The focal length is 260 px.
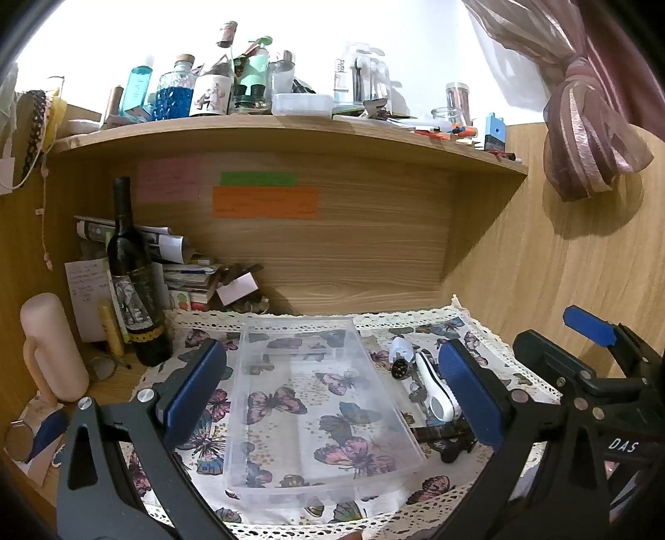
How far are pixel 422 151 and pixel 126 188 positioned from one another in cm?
42.4

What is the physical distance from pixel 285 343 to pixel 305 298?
0.477ft

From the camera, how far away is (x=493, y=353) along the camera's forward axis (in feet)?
1.322

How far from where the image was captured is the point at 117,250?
0.853 ft

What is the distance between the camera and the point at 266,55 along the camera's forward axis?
304mm

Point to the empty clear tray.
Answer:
[319, 399]

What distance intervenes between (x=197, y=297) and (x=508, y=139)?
0.630 meters

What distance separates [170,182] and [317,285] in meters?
0.377

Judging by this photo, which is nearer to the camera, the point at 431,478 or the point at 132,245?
the point at 431,478

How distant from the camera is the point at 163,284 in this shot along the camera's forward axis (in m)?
0.345

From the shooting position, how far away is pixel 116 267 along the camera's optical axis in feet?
0.853

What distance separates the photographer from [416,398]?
0.320m

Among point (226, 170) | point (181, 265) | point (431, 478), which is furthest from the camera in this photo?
point (226, 170)

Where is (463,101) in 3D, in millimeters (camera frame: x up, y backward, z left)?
(354, -401, -276)

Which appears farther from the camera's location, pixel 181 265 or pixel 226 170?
pixel 226 170

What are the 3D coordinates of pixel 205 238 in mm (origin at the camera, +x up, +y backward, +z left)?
(60, -461, 253)

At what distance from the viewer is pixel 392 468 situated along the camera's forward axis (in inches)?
8.19

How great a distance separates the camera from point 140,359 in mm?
309
